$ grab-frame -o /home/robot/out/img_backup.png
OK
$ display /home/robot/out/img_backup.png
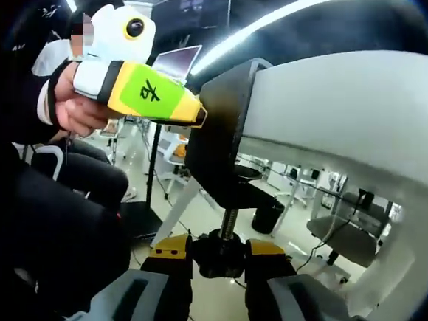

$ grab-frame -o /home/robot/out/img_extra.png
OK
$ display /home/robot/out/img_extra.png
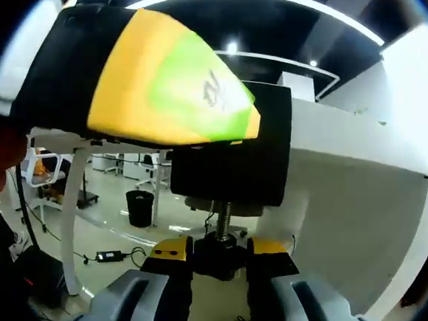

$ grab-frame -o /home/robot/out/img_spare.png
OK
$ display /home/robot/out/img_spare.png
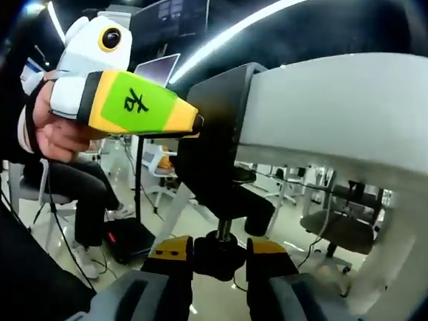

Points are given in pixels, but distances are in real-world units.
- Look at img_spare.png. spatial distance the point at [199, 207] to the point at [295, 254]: 115.8 cm
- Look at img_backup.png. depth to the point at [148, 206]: 97.2 cm
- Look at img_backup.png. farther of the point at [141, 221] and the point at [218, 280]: The point at [141, 221]
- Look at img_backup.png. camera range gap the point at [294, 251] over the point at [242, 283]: 35.6 cm
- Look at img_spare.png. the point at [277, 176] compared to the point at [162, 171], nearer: The point at [162, 171]
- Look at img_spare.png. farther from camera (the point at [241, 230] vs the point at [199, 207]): The point at [199, 207]
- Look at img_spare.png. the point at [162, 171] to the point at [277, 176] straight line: 176.0 cm
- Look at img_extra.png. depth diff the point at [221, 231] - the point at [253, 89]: 3.1 cm
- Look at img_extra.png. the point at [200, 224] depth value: 143.9 cm
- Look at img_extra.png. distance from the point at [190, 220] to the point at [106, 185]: 170.8 cm
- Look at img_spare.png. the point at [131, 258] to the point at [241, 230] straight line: 99.9 cm
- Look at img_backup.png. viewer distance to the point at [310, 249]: 105.7 cm
